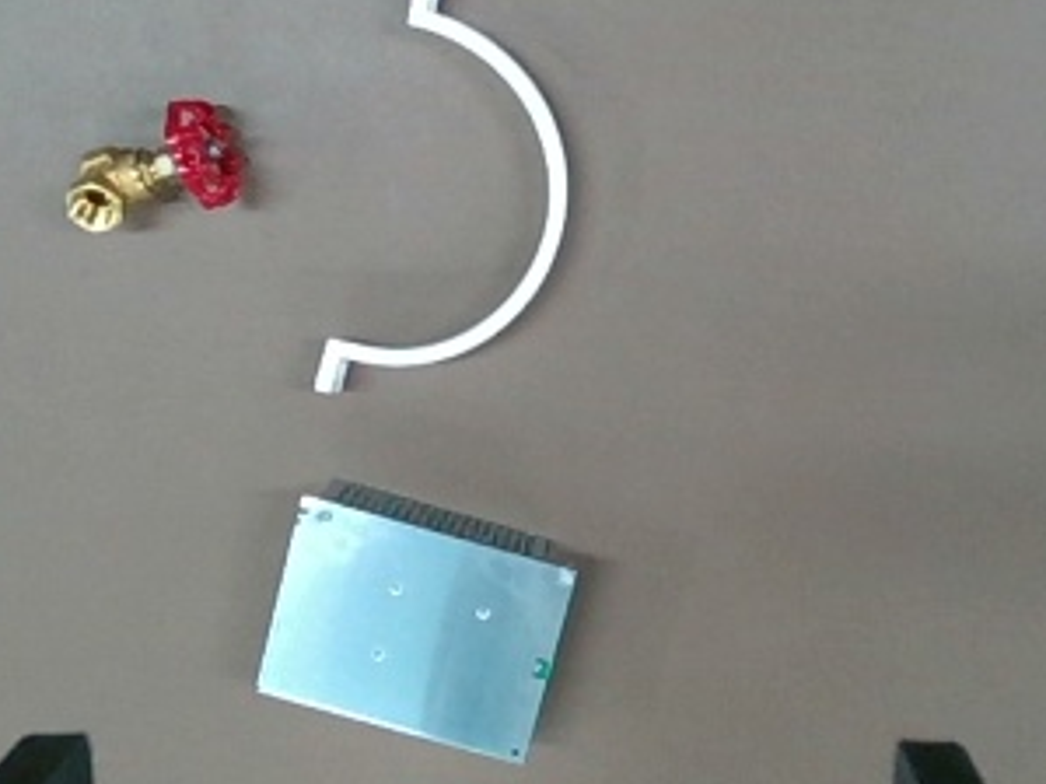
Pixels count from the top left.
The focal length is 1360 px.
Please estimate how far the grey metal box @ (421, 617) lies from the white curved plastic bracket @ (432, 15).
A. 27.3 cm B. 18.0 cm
A.

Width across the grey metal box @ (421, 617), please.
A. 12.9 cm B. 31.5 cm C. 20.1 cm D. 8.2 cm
A.

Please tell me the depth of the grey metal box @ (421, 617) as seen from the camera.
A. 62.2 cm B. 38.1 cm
A.

